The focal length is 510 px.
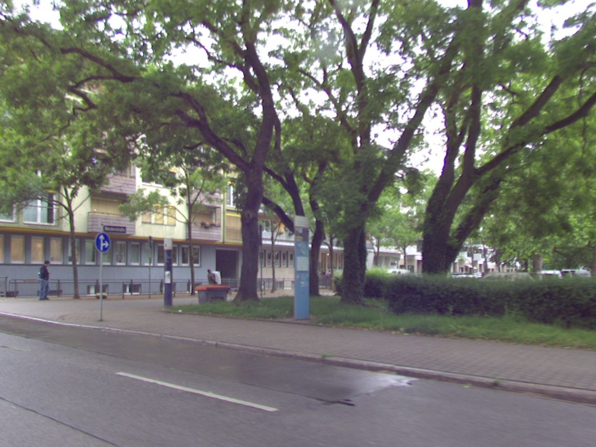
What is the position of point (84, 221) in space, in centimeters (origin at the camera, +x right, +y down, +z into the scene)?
(-1445, -18, 3351)

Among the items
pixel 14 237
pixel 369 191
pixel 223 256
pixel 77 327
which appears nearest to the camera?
pixel 77 327

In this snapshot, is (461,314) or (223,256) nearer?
(461,314)

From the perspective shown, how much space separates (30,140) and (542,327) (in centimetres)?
1834

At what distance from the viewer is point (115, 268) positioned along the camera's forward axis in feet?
120

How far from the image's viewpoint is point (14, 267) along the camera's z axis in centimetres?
3037

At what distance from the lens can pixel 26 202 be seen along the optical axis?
24.9 meters

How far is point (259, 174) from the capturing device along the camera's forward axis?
1807cm

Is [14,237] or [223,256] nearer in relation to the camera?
[14,237]

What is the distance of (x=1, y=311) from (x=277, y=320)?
11352 millimetres

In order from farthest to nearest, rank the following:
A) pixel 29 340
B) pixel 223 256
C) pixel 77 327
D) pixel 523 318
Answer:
pixel 223 256, pixel 77 327, pixel 523 318, pixel 29 340

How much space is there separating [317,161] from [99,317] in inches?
434

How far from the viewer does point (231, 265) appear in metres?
48.9

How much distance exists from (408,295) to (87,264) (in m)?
26.9

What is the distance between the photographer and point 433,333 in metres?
11.2

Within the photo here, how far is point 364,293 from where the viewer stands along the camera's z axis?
18027 millimetres

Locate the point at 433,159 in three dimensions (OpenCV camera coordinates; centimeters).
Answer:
(758, -349, 3011)

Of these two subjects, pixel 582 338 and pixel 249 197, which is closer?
pixel 582 338

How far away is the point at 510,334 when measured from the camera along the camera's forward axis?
34.8 feet

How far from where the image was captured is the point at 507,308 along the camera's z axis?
13.1 m

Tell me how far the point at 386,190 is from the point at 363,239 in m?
2.55

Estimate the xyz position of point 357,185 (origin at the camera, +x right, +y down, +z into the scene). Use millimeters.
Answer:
(1797, -1132, 16135)

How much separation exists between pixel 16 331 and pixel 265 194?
10206 millimetres
